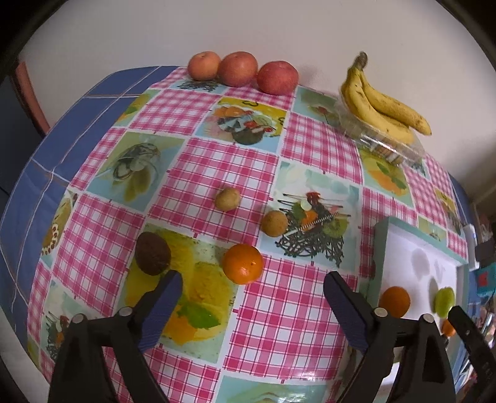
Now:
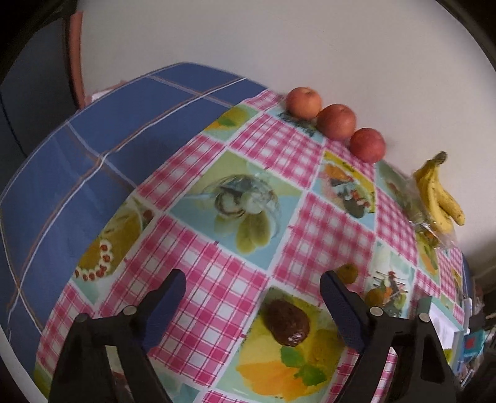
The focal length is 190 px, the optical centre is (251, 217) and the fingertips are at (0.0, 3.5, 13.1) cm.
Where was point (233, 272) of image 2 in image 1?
[119, 218]
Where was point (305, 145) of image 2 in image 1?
[198, 100]
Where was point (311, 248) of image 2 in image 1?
[187, 184]
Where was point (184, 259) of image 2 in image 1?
[92, 218]
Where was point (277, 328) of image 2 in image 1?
[139, 257]
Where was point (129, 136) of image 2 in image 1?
[68, 149]
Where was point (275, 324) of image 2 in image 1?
[138, 254]
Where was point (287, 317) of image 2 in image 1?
[144, 245]
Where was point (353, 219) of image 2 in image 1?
[244, 147]
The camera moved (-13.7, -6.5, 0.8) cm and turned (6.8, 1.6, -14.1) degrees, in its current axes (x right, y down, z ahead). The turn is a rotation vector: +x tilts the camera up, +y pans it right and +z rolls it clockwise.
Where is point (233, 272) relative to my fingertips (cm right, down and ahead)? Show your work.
In image 1: (119, 218)
Lens distortion: too large to triangulate
Depth: about 17.0 cm
Right of the camera = (x - centre x) * depth / focal length = (233 - 251) * 17.0 / 190 = -1.6 cm
Down from the camera = (y - centre y) * depth / focal length = (272 - 217) * 17.0 / 190 = 4.9 cm
Offset = (right, down, depth) - fingertips = (-1.6, 4.9, 17.0) - (0.0, 3.5, 13.1) = (-1.6, 1.4, 3.9) cm
Would the fingertips close on that exact spot? no
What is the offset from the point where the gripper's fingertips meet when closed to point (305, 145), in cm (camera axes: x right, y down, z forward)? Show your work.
In image 1: (198, 100)
Lens distortion: too large to triangulate
Depth: about 28.2 cm
Right of the camera: about 8.8 cm
Down from the camera: about -11.6 cm
Offset = (right, down, depth) - fingertips = (8.8, -11.6, 28.2) - (0.0, 3.5, 13.1) = (8.8, -15.1, 15.1) cm
Would the fingertips close on that exact spot? no
